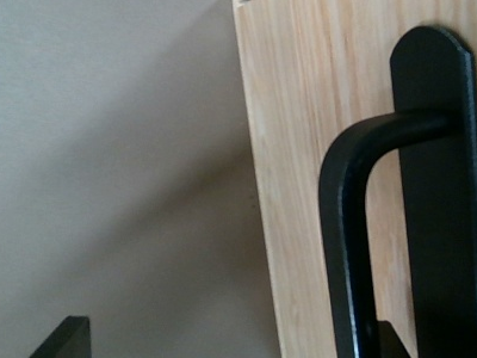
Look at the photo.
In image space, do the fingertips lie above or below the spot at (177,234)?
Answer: below
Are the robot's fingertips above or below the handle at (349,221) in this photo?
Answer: below
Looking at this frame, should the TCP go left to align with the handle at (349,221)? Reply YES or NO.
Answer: NO
